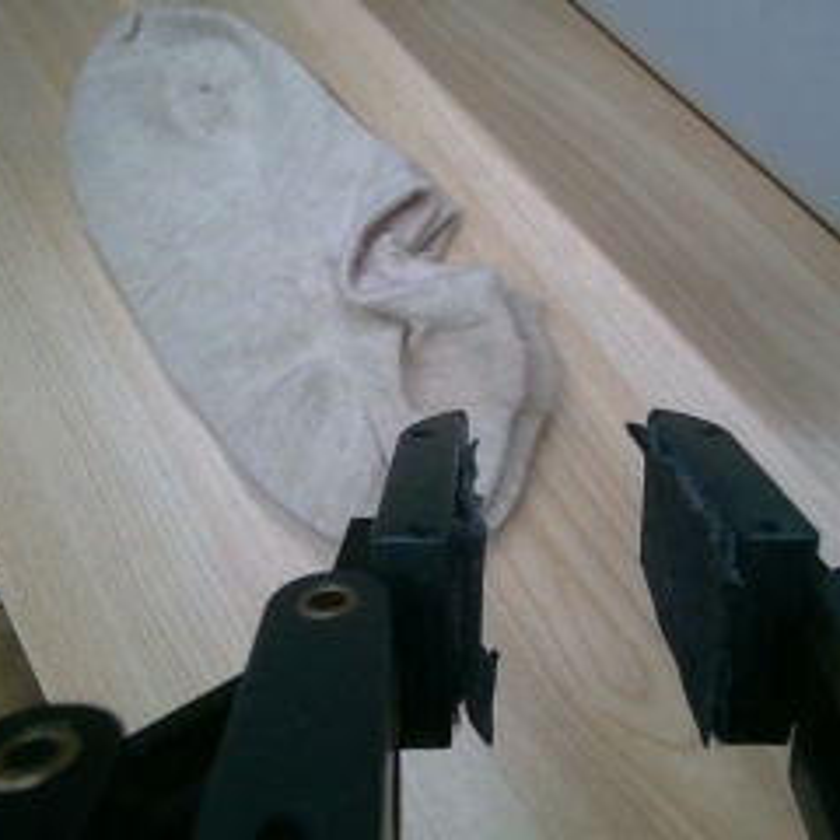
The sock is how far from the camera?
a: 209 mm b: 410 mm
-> a: 209 mm
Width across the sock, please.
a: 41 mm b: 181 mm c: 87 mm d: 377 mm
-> c: 87 mm
